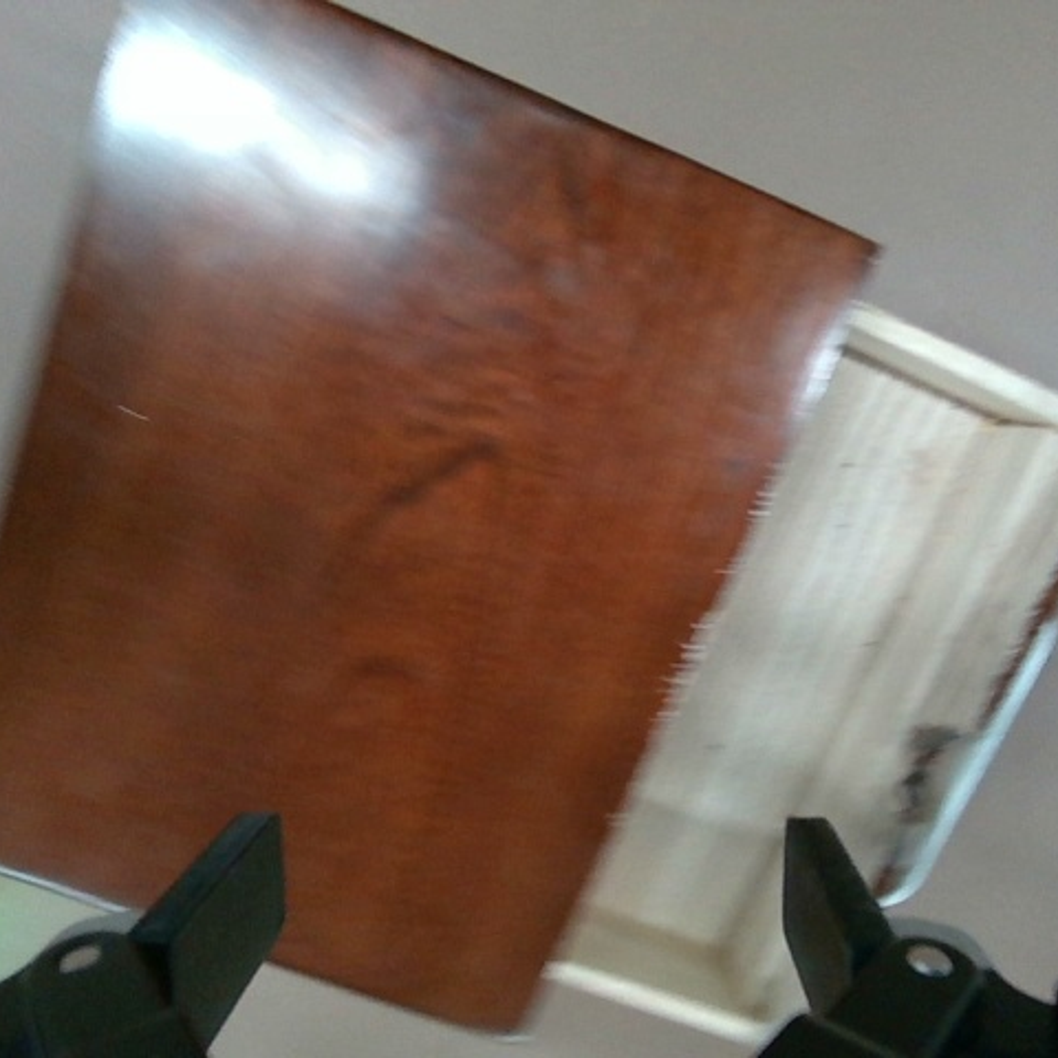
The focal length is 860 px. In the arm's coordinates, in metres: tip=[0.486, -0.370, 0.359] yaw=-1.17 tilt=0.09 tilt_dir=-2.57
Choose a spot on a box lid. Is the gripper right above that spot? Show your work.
Box lid: at (406, 508)
Going straight down, the gripper lands at: (552, 637)
Gap right in the picture ≈ -0.051 m
Gap up in the picture ≈ 0.049 m
Picture right, in the arm's axes = (cos(yaw), sin(yaw)) = (cos(-1.17), sin(-1.17)) = (0.390, -0.921)
Picture up, in the arm's axes = (-sin(yaw), cos(yaw)) = (0.921, 0.390)
Move = gap right · picture right + gap up · picture up = -0.051 · (0.390, -0.921) + 0.049 · (0.921, 0.390) = (0.025, 0.066) m
Target = tip + move = (0.486, -0.370) + (0.025, 0.066) = (0.511, -0.304) m
Length of the move = √(0.025² + 0.066²) = 0.071 m
Lined up (within 0.02 m)? 0.071 ≥ 0.02, so no
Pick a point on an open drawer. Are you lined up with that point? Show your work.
Open drawer: at (889, 664)
Going straight down, the gripper lands at: (552, 637)
Gap right in the picture ≈ 0.154 m
Gap up in the picture ≈ -0.041 m
Picture right, in the arm's axes = (cos(yaw), sin(yaw)) = (cos(-1.17), sin(-1.17)) = (0.390, -0.921)
Picture up, in the arm's axes = (-sin(yaw), cos(yaw)) = (0.921, 0.390)
Move = gap right · picture right + gap up · picture up = 0.154 · (0.390, -0.921) + (-0.041) · (0.921, 0.390) = (0.022, -0.158) m
Target = tip + move = (0.486, -0.370) + (0.022, -0.158) = (0.508, -0.528) m
Length of the move = √(0.022² + (-0.158)²) = 0.160 m
Lined up (within 0.02 m)? 0.160 ≥ 0.02, so no
